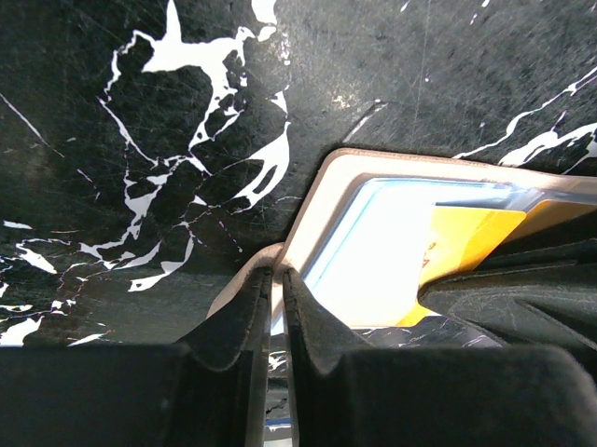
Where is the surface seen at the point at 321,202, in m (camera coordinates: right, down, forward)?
(0.007, -0.006, 0.121)

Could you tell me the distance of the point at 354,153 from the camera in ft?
0.364

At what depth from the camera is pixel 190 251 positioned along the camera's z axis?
12.7 cm

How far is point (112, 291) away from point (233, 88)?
8.5 centimetres

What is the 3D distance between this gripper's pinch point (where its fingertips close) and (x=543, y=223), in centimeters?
10.7

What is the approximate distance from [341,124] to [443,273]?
9.3 cm

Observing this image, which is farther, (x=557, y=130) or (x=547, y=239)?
(x=547, y=239)

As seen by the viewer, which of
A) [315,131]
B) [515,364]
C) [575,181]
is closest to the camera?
[515,364]

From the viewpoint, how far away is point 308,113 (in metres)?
0.098

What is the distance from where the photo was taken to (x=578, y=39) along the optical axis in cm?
10.4

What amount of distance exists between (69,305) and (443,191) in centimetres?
13.0

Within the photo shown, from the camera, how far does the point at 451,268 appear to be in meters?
0.167

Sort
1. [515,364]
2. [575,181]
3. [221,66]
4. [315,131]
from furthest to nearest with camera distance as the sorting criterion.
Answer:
[575,181] → [315,131] → [221,66] → [515,364]

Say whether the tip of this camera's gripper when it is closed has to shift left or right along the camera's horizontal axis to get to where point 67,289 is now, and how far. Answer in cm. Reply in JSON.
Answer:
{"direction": "left", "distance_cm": 6.5}

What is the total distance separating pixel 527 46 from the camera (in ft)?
0.329

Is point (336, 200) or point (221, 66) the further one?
point (336, 200)

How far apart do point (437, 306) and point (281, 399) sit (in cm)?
19.0

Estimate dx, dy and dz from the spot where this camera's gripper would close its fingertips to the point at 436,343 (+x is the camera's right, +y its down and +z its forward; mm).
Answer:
(107, 67, 142)

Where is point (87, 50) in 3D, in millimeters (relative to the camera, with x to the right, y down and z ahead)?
(-39, -32, 72)

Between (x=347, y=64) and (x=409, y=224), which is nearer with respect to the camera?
(x=347, y=64)

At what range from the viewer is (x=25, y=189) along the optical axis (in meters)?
0.091

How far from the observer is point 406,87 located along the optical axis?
10.0cm

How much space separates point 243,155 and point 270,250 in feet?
0.143

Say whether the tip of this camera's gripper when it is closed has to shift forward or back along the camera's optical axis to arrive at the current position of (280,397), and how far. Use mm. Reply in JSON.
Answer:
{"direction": "forward", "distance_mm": 159}

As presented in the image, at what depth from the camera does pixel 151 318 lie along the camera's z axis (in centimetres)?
15.5

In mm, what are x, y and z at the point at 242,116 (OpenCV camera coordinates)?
(-13, -25, 93)

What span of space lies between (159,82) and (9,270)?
7.6 centimetres
